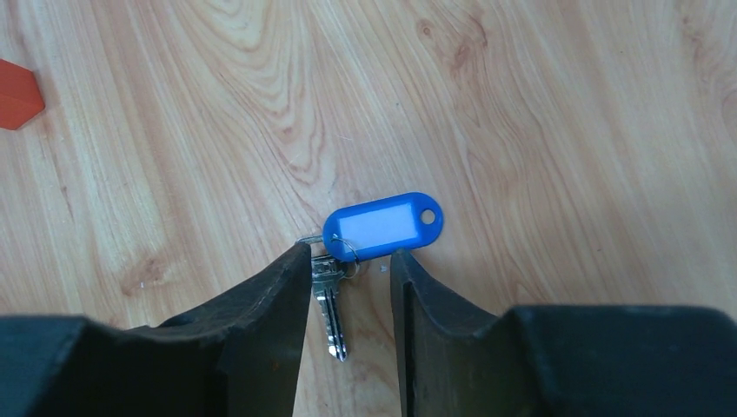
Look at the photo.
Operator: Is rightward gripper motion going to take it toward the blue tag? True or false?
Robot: True
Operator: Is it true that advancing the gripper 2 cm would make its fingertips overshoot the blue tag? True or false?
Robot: True
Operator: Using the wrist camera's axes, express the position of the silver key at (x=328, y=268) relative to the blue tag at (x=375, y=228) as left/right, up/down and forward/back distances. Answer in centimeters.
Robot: 1.9 to the left, then 1.7 down, then 0.6 forward
